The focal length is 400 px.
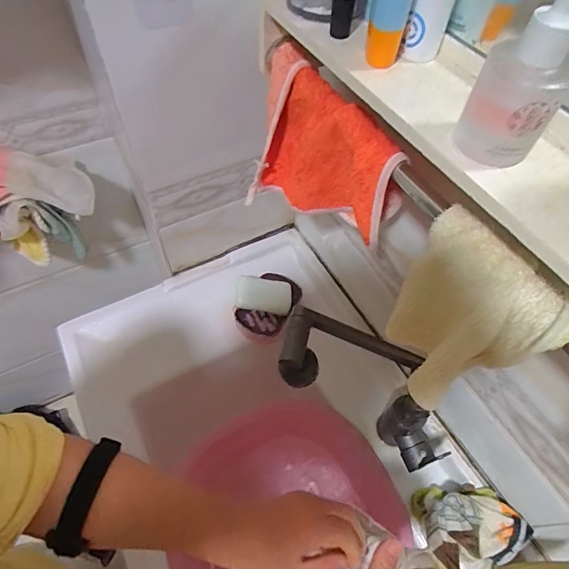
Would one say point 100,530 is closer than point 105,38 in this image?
Yes

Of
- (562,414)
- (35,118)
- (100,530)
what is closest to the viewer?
(100,530)

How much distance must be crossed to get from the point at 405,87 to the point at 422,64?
36mm

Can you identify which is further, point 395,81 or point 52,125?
point 52,125

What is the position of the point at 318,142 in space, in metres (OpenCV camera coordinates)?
(0.036, -0.148, 0.414)

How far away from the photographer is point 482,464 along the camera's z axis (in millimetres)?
571

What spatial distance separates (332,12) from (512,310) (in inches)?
11.80

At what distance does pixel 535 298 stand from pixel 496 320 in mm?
29

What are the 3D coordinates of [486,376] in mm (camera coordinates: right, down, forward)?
(247, 113, 487)

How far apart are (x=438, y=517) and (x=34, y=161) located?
2.721 ft

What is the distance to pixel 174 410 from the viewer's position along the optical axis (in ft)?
2.23

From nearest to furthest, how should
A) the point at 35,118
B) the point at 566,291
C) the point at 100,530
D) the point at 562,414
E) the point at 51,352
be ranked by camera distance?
the point at 566,291 < the point at 100,530 < the point at 562,414 < the point at 35,118 < the point at 51,352

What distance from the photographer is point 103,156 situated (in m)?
0.77

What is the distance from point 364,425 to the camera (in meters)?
0.67

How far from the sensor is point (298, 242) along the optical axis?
79.8cm

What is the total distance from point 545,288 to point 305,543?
0.896 feet

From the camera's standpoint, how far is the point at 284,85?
17.54 inches

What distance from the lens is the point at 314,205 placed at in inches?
18.95

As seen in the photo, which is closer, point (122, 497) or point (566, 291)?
point (566, 291)

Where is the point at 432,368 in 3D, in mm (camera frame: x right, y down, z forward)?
(125, 71, 336)

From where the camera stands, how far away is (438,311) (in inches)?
13.81

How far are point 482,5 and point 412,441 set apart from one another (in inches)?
20.35

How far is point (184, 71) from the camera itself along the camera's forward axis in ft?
1.68
